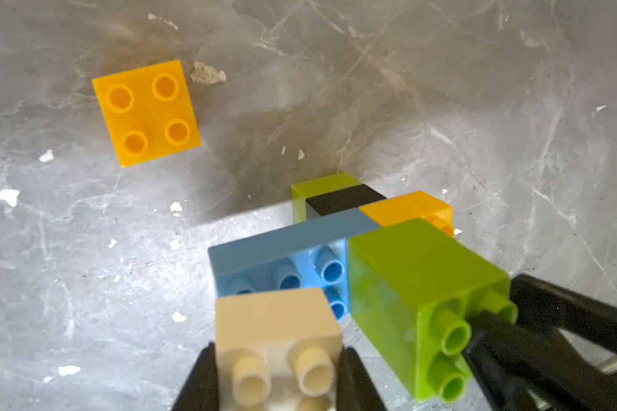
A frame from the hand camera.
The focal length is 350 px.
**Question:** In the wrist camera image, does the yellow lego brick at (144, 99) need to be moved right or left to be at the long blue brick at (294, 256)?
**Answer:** right

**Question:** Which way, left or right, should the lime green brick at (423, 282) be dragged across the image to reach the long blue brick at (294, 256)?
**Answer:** left

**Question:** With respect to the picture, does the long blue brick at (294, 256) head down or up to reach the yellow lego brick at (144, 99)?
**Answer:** up

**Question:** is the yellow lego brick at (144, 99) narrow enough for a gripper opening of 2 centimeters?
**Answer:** no

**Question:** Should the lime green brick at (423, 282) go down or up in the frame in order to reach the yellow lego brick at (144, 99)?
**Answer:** up

